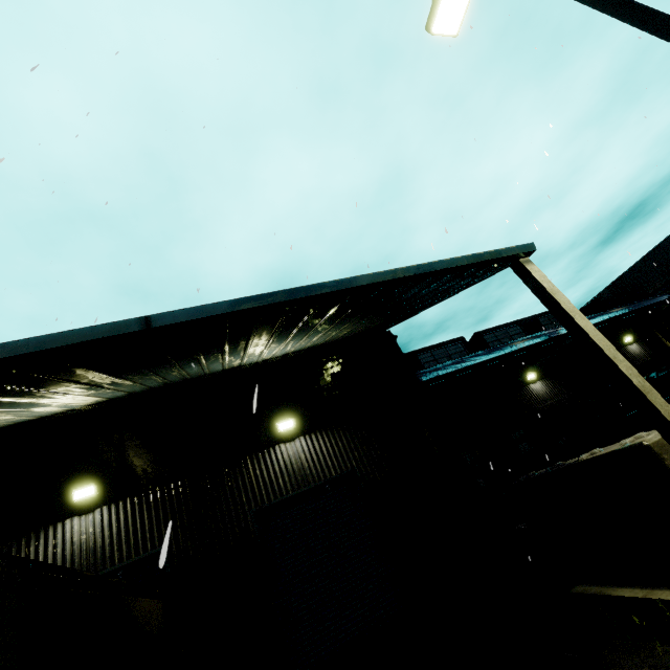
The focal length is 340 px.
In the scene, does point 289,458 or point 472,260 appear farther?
point 289,458

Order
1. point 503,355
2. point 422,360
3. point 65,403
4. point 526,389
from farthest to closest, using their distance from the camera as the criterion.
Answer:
point 422,360 > point 526,389 > point 503,355 > point 65,403

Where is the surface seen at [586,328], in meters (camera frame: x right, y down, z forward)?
(4.20, -0.11, 5.59)

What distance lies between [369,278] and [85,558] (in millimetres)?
8732

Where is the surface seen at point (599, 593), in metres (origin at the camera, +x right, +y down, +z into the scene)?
(4.80, 4.68, 6.08)

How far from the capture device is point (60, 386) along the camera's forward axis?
5.41m

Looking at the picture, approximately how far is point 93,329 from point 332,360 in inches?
317

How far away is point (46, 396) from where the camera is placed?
582 cm

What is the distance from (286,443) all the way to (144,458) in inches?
145

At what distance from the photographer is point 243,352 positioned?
7.46 m

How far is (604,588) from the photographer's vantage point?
6.13 m

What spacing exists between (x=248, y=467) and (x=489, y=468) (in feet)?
41.7

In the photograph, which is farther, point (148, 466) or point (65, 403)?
point (148, 466)

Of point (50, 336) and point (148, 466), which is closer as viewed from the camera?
point (50, 336)

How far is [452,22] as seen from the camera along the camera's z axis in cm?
668

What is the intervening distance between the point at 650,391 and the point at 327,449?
23.8 feet

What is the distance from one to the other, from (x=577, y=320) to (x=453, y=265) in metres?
2.27

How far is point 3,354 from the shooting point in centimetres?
360

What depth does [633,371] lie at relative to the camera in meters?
5.21

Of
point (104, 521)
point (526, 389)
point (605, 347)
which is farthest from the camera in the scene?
point (526, 389)

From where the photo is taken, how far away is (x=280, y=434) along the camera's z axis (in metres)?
9.70

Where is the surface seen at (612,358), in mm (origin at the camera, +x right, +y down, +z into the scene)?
(4392, 372, 5293)

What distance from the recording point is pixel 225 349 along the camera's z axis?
21.2 feet
